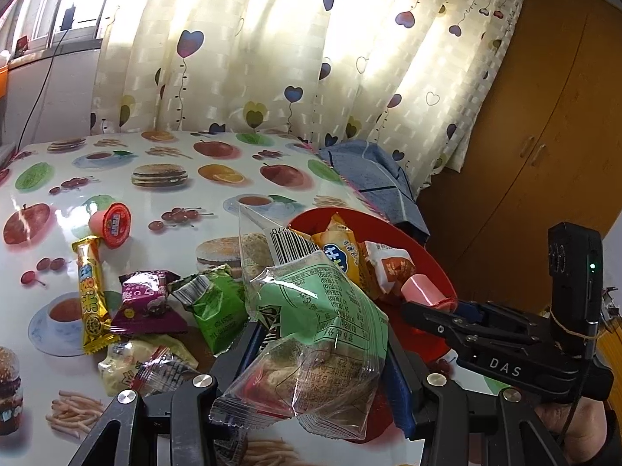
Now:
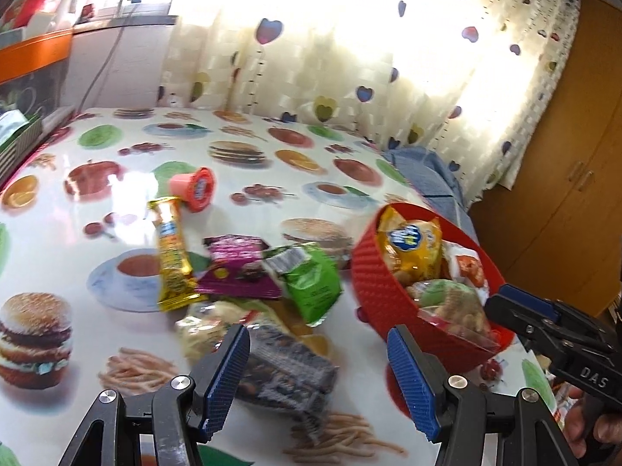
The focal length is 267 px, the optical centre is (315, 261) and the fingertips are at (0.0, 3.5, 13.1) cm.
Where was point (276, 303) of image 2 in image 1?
[185, 335]
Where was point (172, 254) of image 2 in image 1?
[89, 298]
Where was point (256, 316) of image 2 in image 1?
[162, 353]
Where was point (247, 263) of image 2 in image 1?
[151, 301]
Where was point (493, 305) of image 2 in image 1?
[408, 310]
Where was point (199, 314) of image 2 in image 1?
[115, 355]
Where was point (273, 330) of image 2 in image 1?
[177, 366]
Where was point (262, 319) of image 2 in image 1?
[168, 355]
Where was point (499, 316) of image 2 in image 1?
[416, 320]
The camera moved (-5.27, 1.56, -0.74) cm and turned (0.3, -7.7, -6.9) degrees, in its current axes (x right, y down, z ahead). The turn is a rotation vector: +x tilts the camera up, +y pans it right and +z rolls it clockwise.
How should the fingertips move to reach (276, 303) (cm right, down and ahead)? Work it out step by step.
In image 1: (185, 335)
Lens distortion: too large to triangulate
Depth ≈ 21.7 cm
Right of the camera = (x − centre x) × depth ÷ focal length = (276 − 315) × 21.7 ÷ 267 = -3.2 cm
Down from the camera = (y − centre y) × depth ÷ focal length = (303 − 261) × 21.7 ÷ 267 = 3.4 cm
Offset = (right, down, depth) − fingertips = (-3.2, 3.4, 21.7) − (0.0, 3.5, 13.1) = (-3.2, -0.1, 8.6) cm
Between the fingers? no
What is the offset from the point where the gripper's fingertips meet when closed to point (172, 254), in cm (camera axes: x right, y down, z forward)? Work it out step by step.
In image 1: (89, 298)
Lens distortion: too large to triangulate
Depth ≈ 19.0 cm
Right of the camera ≈ -11.4 cm
Down from the camera ≈ -0.6 cm
Offset = (right, down, depth) − fingertips = (-11.4, -0.6, 19.0) − (0.0, 3.5, 13.1) = (-11.4, -4.1, 5.9) cm
Between the fingers? no
